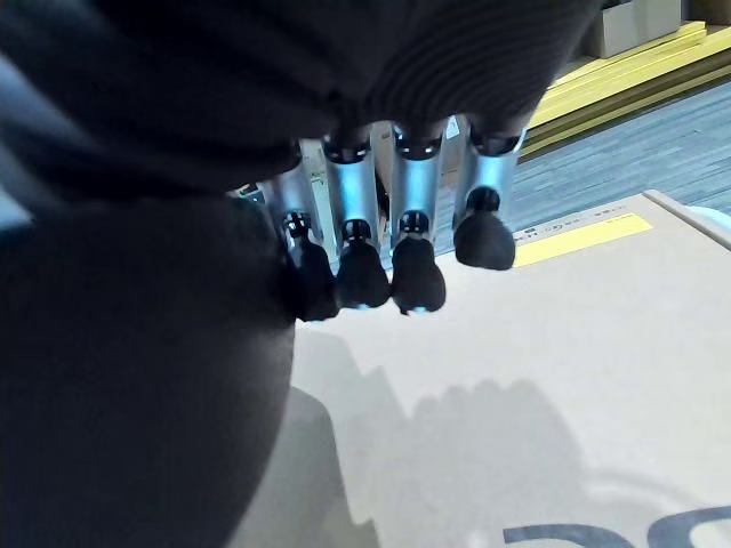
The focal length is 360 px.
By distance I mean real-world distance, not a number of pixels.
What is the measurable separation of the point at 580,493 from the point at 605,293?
16.1 cm

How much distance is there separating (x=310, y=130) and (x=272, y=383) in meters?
0.056

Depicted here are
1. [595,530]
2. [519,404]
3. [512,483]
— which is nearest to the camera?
[595,530]

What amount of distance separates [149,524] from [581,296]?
311mm

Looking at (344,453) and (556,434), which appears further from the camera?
(344,453)

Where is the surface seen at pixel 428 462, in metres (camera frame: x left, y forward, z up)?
(-0.050, 0.225, -0.106)

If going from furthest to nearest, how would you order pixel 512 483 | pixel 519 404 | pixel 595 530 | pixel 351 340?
pixel 351 340 > pixel 519 404 > pixel 512 483 > pixel 595 530

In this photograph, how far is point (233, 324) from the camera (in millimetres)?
72

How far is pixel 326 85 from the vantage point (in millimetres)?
60

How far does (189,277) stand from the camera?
2.52 inches

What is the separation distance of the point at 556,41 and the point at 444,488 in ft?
0.712

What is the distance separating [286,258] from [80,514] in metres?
0.062

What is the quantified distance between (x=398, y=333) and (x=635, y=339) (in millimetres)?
170

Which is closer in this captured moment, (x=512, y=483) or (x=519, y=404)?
(x=512, y=483)

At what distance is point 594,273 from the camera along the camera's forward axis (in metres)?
0.298

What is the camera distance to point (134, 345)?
59 millimetres

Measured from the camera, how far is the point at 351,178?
0.314 feet

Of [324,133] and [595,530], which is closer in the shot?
[324,133]

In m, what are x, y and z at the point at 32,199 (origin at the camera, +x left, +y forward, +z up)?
(0.048, 0.055, 0.014)

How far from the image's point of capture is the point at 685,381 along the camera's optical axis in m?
0.204

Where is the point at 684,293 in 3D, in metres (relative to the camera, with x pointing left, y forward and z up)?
(-0.236, 0.252, 0.000)

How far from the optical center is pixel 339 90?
0.063 meters

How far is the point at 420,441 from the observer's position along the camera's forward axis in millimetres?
238
